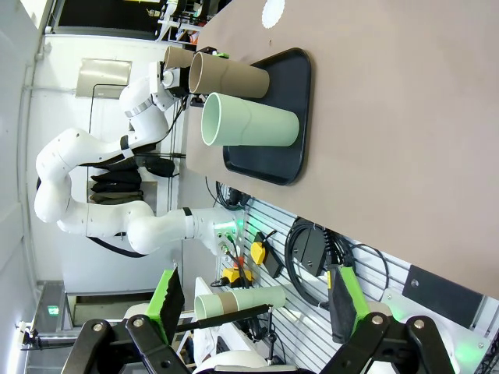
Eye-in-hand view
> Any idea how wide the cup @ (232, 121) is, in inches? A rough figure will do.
Best guess: 3 inches.
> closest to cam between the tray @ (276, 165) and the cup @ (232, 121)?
The cup is closer to the camera.
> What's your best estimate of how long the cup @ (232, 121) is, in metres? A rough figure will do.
My estimate is 0.17 metres.
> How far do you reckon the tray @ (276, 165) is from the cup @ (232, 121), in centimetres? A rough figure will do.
Roughly 17 centimetres.
